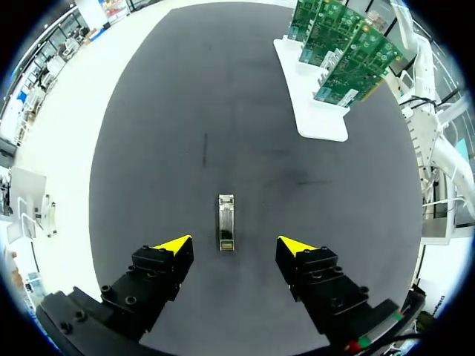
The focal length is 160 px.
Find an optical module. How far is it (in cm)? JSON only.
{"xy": [226, 223], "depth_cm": 15.1}
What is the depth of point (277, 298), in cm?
13.7
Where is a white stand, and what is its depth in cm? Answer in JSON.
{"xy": [315, 119], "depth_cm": 17.8}
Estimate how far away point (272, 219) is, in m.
0.156
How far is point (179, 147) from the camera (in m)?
0.168
